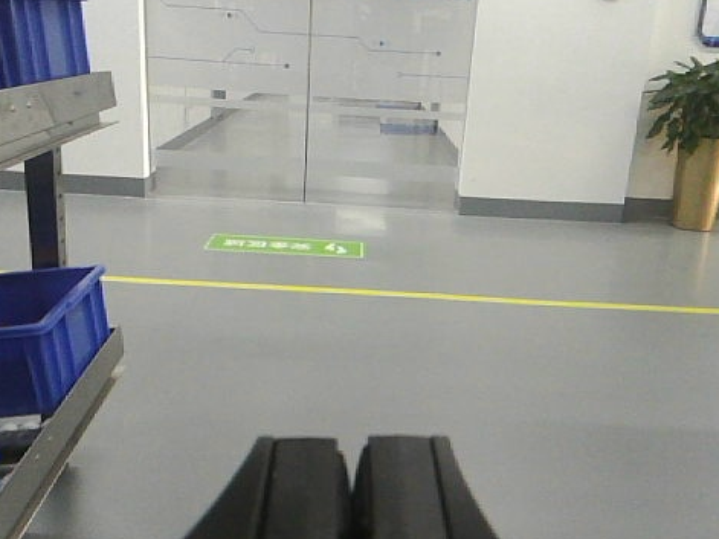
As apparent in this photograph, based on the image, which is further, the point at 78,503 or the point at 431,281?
the point at 431,281

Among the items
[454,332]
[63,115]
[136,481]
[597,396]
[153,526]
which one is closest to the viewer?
[63,115]

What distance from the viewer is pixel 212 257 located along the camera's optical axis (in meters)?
3.35

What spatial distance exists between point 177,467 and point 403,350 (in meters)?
0.94

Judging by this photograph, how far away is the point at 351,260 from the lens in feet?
11.14

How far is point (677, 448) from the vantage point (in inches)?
78.24

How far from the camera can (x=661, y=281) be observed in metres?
3.31

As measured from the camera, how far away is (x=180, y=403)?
2.05 meters

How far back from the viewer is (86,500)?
5.346ft

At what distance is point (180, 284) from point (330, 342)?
795mm

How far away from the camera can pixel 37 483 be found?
1135 mm

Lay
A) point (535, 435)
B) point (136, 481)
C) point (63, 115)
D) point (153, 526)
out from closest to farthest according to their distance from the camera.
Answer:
point (63, 115) < point (153, 526) < point (136, 481) < point (535, 435)

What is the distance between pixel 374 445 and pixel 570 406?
2.17 metres

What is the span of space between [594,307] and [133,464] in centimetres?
190.2

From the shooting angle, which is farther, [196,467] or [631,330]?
[631,330]

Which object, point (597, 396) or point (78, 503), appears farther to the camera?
point (597, 396)

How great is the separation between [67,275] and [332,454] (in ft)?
4.95

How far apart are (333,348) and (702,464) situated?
3.650 ft

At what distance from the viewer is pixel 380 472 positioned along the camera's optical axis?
109mm

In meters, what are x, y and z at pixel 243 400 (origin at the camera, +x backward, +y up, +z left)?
(-2.086, -0.368, 0.323)

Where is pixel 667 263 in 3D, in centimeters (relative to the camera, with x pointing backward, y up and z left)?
(-357.9, 2.9, -145.2)

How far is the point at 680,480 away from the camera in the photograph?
184.4cm

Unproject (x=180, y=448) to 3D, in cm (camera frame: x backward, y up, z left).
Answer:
(-183.7, -44.1, 43.9)
